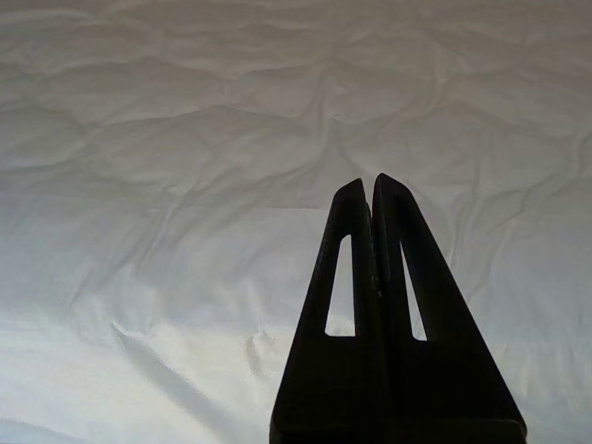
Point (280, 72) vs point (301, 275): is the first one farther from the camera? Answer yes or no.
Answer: Yes.
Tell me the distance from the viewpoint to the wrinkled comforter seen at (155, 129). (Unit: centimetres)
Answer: Around 61 cm.
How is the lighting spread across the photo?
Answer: It is dim overall, with the top darker and the bottom left brighter.
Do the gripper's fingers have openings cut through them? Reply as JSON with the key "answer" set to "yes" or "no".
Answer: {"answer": "yes"}
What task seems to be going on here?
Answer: No clear task can be made out; the gripper is just held over a wrinkled pale sheet of material.
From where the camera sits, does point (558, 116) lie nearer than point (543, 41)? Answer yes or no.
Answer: Yes.
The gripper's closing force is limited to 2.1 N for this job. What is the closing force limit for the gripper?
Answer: 2.1 N
